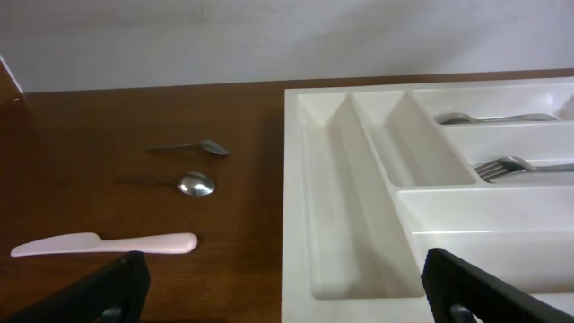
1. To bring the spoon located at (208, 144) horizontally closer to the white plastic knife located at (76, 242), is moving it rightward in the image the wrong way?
yes
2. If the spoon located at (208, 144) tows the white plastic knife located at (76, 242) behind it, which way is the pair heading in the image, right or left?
right
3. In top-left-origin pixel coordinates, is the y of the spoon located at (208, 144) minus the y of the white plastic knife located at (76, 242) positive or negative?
negative
